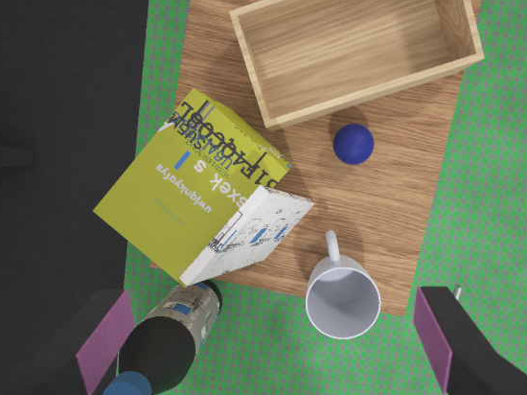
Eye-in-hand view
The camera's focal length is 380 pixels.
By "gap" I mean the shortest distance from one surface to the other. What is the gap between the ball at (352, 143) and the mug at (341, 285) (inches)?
3
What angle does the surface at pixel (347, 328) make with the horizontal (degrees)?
87
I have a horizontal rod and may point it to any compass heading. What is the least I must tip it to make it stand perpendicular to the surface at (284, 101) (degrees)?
90
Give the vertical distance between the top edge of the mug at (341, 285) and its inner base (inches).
3
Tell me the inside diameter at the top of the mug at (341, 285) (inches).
3
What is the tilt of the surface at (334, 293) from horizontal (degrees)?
0
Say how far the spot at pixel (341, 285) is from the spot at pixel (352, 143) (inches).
7
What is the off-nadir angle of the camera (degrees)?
9
